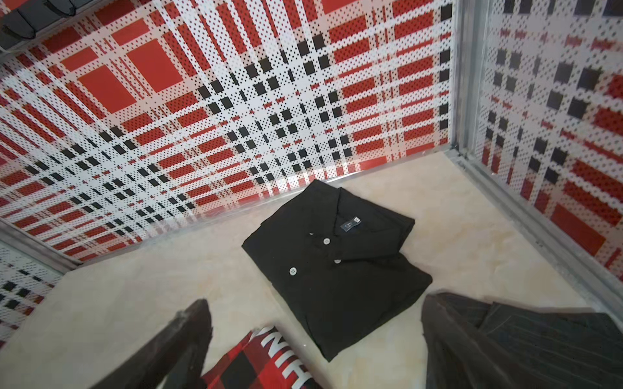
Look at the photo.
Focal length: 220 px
The remaining forward travel before the fingers are even with the black shirt at (342, 277) is 193 mm.
The axial distance from the jaws to the red plaid shirt at (260, 363) is 97 mm.
For alignment with the red plaid shirt at (260, 363), the direction of travel is left.
I need to move sideways to line up with the black shirt at (342, 277), and the move is 47 mm right.
